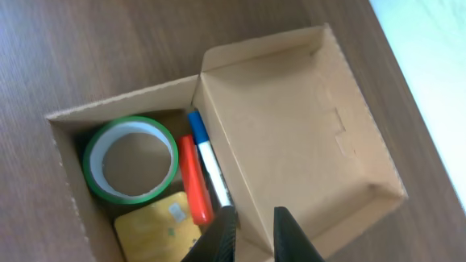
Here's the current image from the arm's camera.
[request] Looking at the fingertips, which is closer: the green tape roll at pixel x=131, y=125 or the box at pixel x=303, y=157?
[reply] In the comparison of the green tape roll and the box, the gripper's nearest is the box.
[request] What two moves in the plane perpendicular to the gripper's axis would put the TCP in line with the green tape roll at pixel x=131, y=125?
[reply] The alignment correction needed for the green tape roll at pixel x=131, y=125 in the gripper frame is 0.136 m to the left and 0.050 m down.
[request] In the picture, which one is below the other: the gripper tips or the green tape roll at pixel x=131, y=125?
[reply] The gripper tips appear below the green tape roll at pixel x=131, y=125 in the picture.
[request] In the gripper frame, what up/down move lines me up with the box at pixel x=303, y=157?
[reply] For the arm to point straight at the box at pixel x=303, y=157, its up/down shift in gripper coordinates is 0.076 m down.
